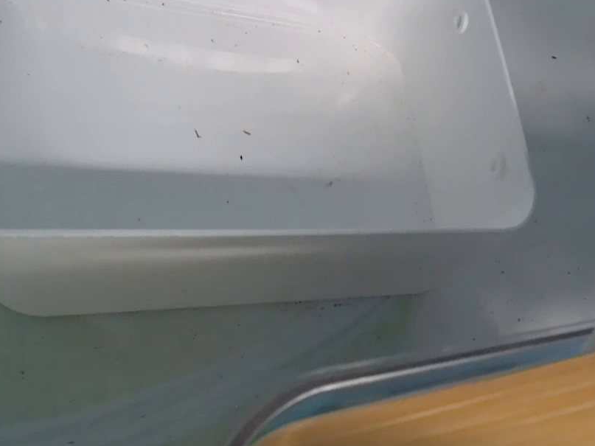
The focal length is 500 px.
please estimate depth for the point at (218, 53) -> 9.1 inches
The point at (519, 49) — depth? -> 12.1 inches
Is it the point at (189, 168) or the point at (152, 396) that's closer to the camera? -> the point at (152, 396)
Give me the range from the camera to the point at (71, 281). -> 5.8 inches
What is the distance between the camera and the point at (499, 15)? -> 12.3 inches
